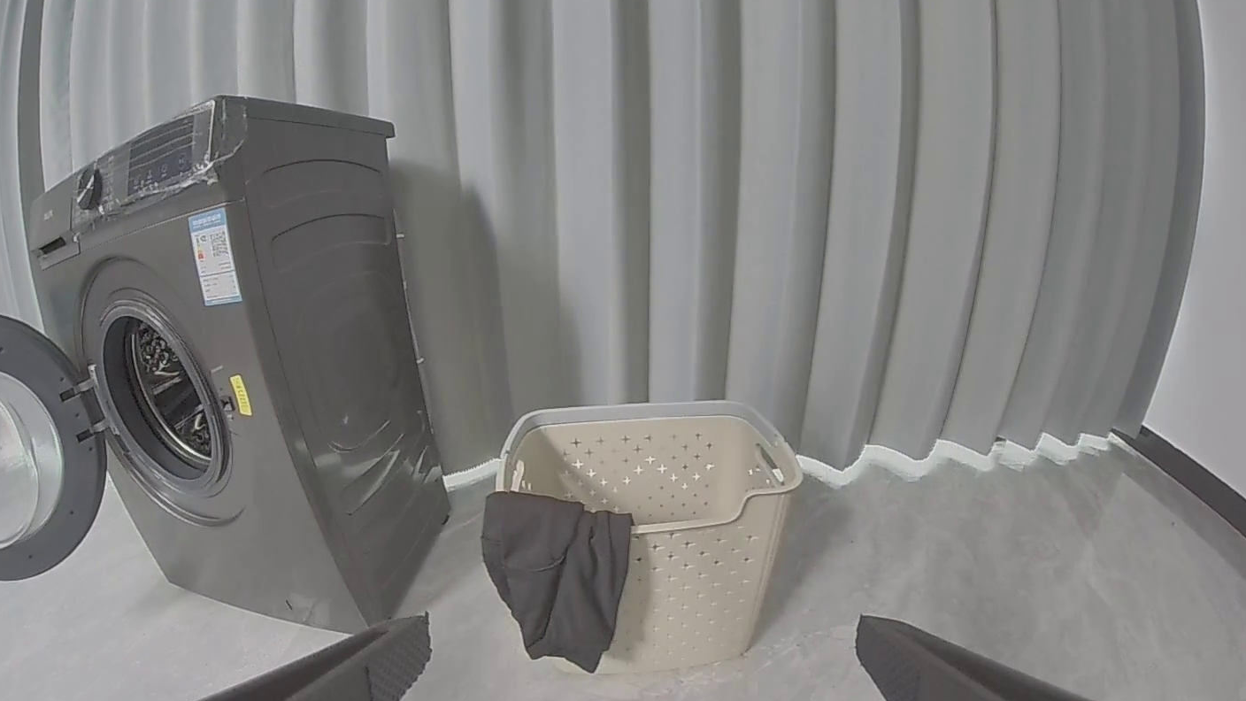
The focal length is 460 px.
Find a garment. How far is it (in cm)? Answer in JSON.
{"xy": [557, 563], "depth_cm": 47.9}
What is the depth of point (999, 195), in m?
0.880
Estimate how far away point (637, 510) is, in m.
0.805
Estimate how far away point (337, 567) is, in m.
0.596
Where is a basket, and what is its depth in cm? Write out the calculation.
Pixel: (705, 478)
Opposite edges: (645, 405), (658, 670)
Size in the image = √((658 - 645)² + (670 - 405)²) = 265 px
Actual size ≈ 41.9 cm
Depth = focal length × actual size / size in the image = 460 × 41.9 / 265 = 72.7 cm
